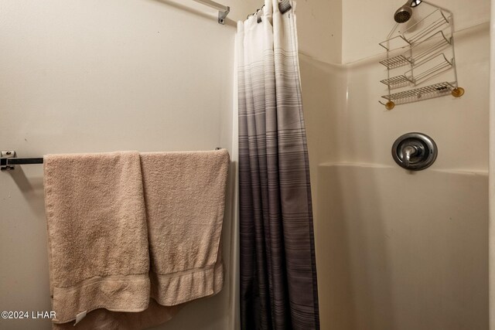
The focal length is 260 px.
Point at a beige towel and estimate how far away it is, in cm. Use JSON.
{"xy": [97, 233], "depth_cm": 70.4}
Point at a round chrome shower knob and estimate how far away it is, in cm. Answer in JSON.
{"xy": [414, 151], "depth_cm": 102.8}
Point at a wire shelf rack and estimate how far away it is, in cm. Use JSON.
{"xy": [421, 93], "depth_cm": 104.0}
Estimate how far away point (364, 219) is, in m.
1.174
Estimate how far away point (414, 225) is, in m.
1.043
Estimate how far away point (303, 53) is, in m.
1.138
